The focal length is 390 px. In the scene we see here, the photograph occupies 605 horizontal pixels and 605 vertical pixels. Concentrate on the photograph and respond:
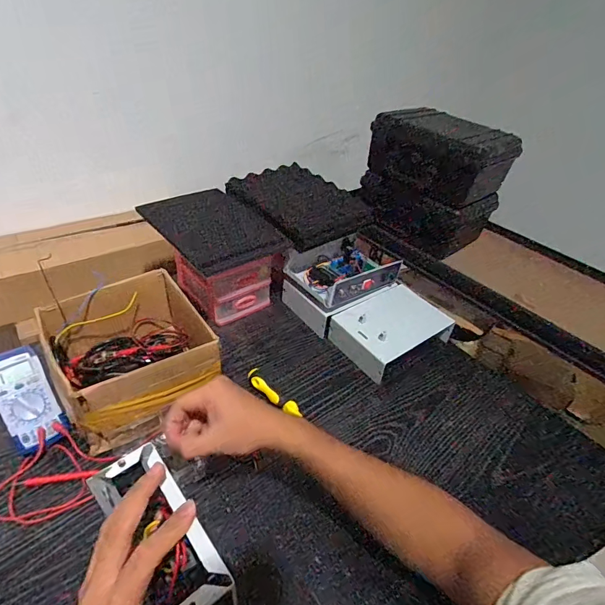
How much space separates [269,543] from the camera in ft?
1.619

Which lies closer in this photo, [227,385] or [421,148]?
[227,385]

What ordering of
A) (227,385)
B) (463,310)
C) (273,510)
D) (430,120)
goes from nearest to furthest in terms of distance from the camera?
(227,385)
(273,510)
(430,120)
(463,310)

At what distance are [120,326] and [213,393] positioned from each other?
1.060 feet

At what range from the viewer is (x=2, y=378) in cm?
52.9

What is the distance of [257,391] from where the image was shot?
64.6 cm

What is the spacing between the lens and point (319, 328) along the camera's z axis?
2.533ft

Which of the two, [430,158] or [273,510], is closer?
[273,510]

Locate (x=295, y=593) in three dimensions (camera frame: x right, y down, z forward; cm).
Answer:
(-0.8, 34.1, 46.2)

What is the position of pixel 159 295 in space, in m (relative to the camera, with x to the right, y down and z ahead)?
(-0.250, -0.012, 0.688)

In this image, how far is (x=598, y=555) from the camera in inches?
31.21

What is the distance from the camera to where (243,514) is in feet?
1.684

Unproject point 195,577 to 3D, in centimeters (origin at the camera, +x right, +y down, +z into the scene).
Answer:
(-8.3, 21.4, 30.6)

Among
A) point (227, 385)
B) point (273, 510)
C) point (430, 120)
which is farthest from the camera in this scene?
point (430, 120)

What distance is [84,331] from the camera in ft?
2.162

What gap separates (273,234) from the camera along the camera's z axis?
31.33 inches

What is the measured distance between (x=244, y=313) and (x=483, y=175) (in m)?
0.533

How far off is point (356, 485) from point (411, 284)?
1.983 ft

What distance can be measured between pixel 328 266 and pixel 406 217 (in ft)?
0.758

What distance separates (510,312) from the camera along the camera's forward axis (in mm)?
779

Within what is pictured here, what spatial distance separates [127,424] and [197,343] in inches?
6.92

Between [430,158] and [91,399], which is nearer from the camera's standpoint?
[91,399]

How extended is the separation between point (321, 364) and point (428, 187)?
455mm
